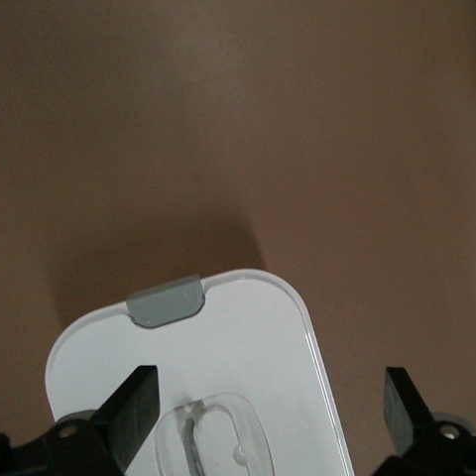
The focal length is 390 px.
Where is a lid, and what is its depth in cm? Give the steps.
Location: (247, 402)
Edges: (46, 372), (325, 372)
Span in the image = 325 - 46 = 279 px
Real span: about 24.7 cm
Distance from the camera = focal length * real span / span in the image = 390 * 24.7 / 279 = 34.5 cm
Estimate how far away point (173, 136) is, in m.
0.483
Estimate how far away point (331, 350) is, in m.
0.526
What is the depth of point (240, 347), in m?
0.349
